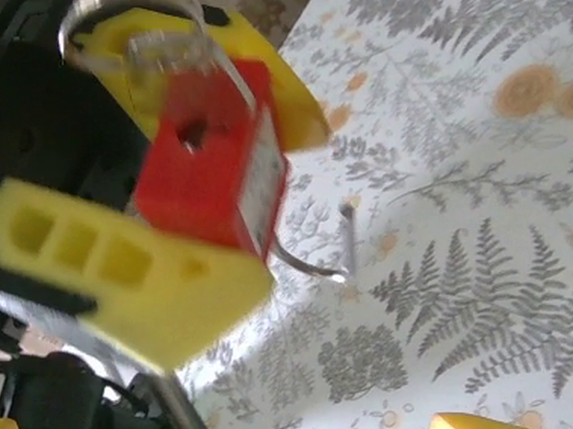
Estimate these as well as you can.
In the comparison between the spot at pixel (x=294, y=215) and the spot at pixel (x=61, y=204), the closer to the camera is the spot at pixel (x=61, y=204).
The spot at pixel (x=324, y=304) appears at a camera distance of 0.435 metres.
The range from the camera to the spot at pixel (x=439, y=74) is 0.466 metres.
